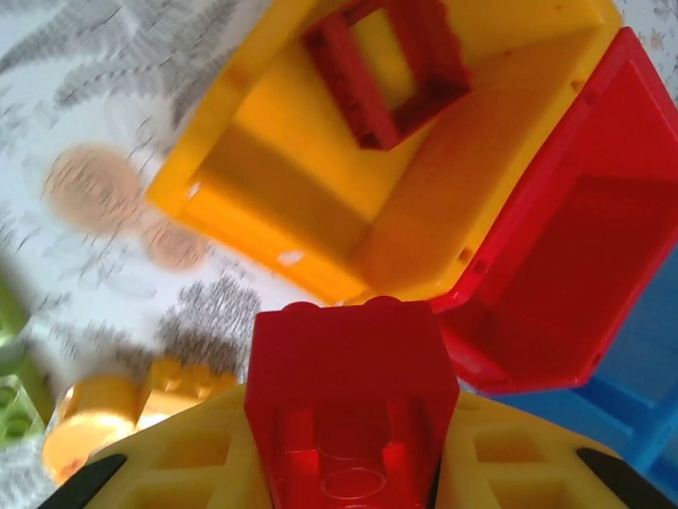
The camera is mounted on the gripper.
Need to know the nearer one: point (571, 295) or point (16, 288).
point (16, 288)
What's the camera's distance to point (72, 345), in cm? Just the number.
19.9
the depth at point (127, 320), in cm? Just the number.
20.5
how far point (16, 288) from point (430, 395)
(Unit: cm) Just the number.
20.2
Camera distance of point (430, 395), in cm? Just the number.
6.1
